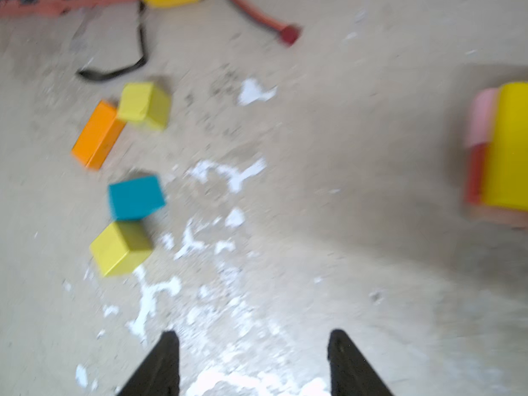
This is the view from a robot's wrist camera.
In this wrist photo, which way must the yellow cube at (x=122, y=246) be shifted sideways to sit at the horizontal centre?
Right
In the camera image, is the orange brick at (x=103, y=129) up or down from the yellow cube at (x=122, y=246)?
Up
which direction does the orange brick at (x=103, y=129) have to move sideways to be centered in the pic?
Right
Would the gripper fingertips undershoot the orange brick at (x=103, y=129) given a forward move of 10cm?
Yes
